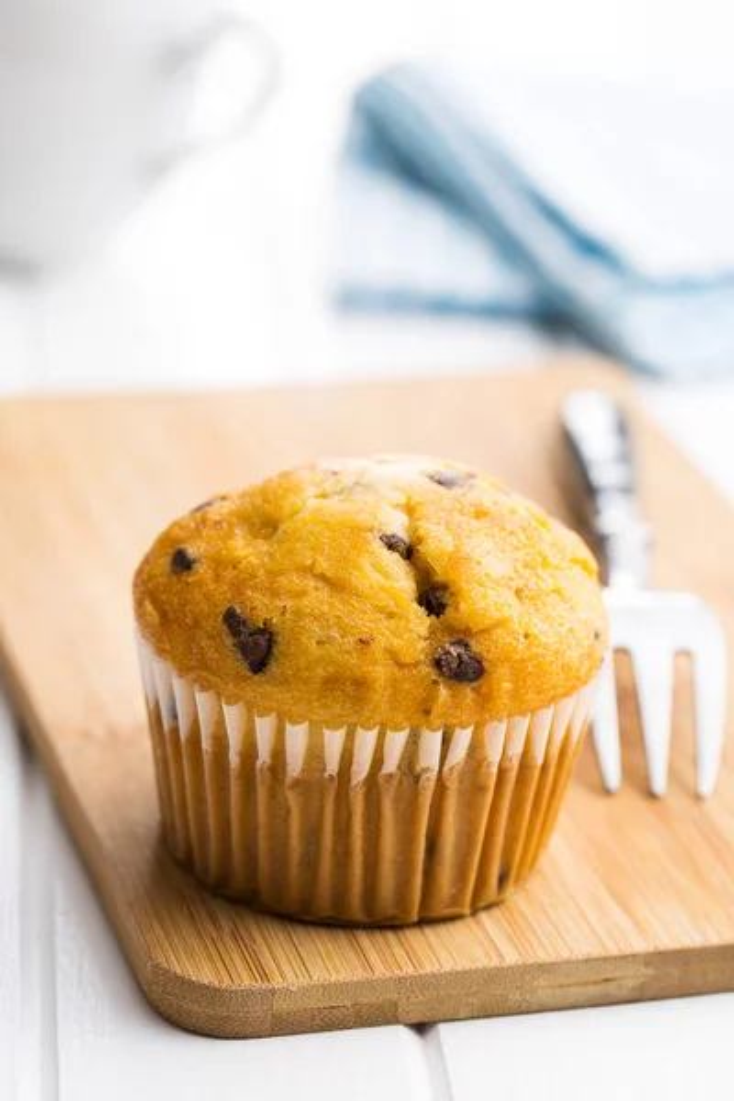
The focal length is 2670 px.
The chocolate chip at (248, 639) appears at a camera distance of 41.1 cm.
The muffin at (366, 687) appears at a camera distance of 40.6 cm.
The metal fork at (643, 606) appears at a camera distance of 49.4 cm.
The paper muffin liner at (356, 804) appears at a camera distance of 41.7 cm.
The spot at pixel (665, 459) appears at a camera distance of 59.4 cm.
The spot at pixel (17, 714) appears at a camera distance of 48.7 cm.
